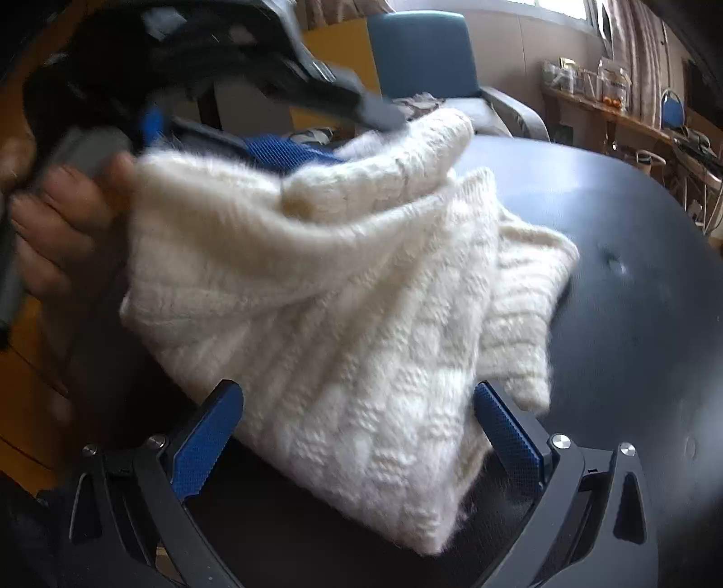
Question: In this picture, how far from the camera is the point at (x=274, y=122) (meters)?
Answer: 0.972

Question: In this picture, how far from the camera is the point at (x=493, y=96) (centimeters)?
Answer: 70.6

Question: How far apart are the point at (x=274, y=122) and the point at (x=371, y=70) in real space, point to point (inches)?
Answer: 18.3

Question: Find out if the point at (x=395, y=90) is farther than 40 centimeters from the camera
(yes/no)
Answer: Yes.

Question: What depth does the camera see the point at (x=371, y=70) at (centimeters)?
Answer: 76.8

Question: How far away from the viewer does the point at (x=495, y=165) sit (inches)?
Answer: 13.2

